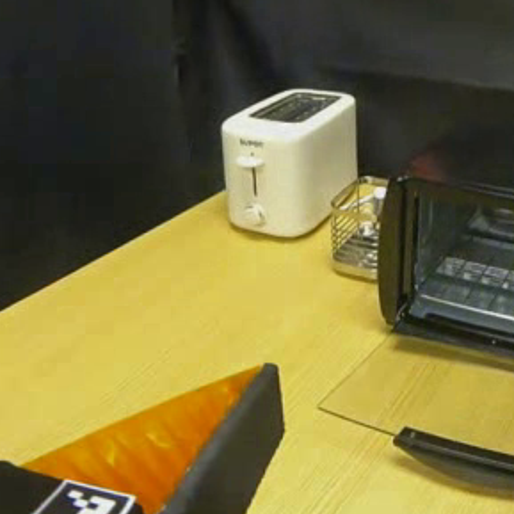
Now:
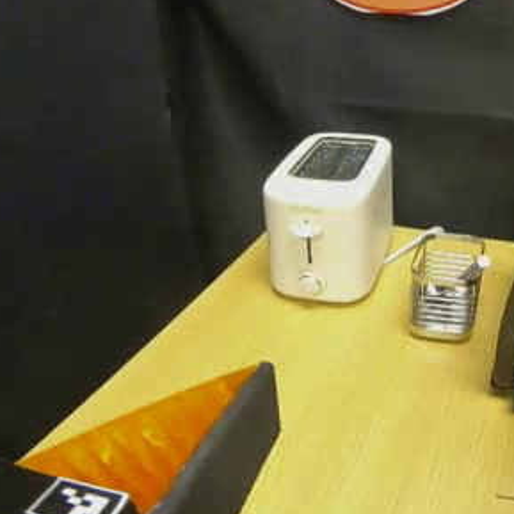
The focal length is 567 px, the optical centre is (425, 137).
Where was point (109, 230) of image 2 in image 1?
[115, 171]
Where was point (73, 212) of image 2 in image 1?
[84, 151]
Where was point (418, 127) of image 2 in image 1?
[394, 90]
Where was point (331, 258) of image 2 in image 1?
[273, 191]
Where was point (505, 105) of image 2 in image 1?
[471, 73]
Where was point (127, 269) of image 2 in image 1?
[128, 208]
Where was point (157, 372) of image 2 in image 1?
[105, 273]
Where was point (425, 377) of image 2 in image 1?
[327, 303]
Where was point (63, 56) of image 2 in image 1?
[85, 15]
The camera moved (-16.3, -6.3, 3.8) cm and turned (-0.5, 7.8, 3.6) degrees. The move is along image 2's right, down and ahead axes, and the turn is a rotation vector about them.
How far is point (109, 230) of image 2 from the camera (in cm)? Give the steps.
Same point in image 1: (115, 171)
Lens distortion: too large to triangulate
Depth by eye ≈ 75.0 cm
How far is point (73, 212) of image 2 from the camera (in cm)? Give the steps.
Same point in image 1: (84, 151)
Lens distortion: too large to triangulate
Depth by eye ≈ 69.8 cm
